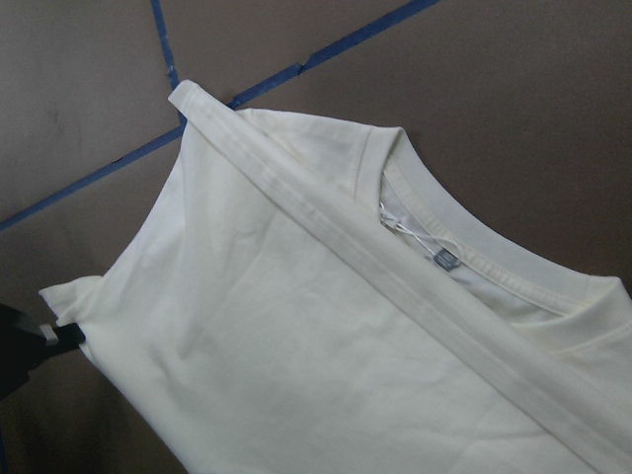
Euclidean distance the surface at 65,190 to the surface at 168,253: 0.175 metres
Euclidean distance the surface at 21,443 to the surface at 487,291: 0.566 metres
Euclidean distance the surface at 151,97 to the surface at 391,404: 0.346 metres
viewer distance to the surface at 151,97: 0.434 metres
